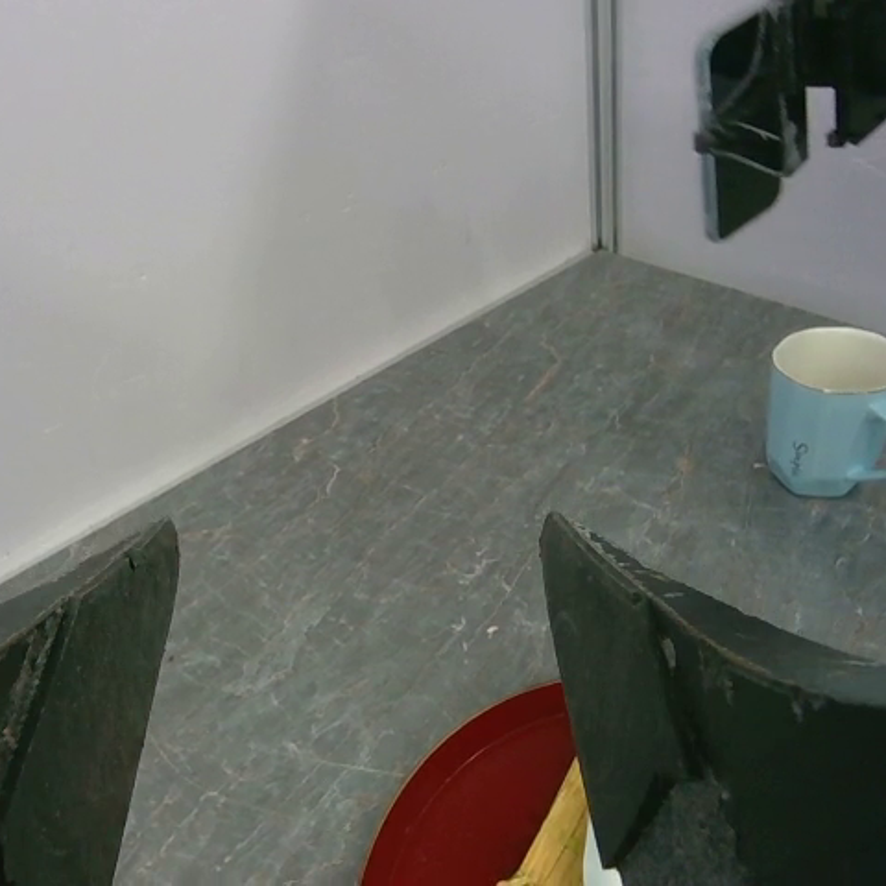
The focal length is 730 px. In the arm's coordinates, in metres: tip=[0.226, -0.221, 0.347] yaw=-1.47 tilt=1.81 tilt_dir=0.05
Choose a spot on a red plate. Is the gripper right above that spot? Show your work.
Red plate: at (462, 822)
Where the gripper would land: below the picture
Gap right in the picture: about -0.014 m
Gap up in the picture: about 0.099 m
Picture right, in the arm's axes = (cos(yaw), sin(yaw)) = (cos(-1.47), sin(-1.47)) = (0.101, -0.995)
Picture up, in the arm's axes = (-sin(yaw), cos(yaw)) = (0.995, 0.101)
Move = gap right * picture right + gap up * picture up = -0.014 * (0.101, -0.995) + 0.099 * (0.995, 0.101) = (0.097, 0.024) m
Goal = tip + move = (0.226, -0.221) + (0.097, 0.024) = (0.323, -0.197) m
Distance to move = sqrt(0.097^2 + 0.024^2) = 0.100 m
Lined up (within 0.02 m)? 0.100 >= 0.02, so no
